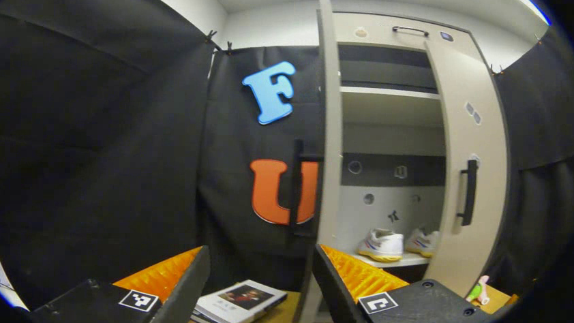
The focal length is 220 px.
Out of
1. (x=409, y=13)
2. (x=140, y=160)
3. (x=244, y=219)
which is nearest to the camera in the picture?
(x=140, y=160)

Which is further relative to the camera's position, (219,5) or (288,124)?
(219,5)

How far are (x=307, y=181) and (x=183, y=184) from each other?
50.2 cm

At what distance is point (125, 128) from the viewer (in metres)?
0.530

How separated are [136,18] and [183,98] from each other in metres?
0.437

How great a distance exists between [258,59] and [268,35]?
0.816 m

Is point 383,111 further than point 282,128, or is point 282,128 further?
point 282,128

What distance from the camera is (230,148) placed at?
0.923m

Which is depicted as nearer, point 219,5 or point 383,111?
point 383,111

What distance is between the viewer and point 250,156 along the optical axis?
3.089 ft

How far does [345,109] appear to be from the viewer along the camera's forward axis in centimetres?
57.1

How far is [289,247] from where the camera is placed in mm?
851

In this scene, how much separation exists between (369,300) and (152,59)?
2.893 ft

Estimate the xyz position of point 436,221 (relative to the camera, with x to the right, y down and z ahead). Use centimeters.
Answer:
(52.5, 24.0, 60.2)

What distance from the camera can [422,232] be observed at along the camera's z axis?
0.466 metres

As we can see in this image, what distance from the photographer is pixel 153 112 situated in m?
0.637

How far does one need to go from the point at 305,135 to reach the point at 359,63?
1.568 ft

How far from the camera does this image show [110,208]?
0.475 meters

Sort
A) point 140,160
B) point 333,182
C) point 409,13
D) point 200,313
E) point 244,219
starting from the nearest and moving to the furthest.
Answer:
point 333,182
point 200,313
point 140,160
point 244,219
point 409,13

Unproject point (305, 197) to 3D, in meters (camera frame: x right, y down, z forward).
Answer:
(0.078, 0.167, 0.883)

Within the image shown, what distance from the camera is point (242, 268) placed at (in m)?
0.841

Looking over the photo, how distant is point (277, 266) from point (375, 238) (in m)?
0.545

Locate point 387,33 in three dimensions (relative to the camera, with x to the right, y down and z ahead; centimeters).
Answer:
(28.5, -39.3, 45.2)
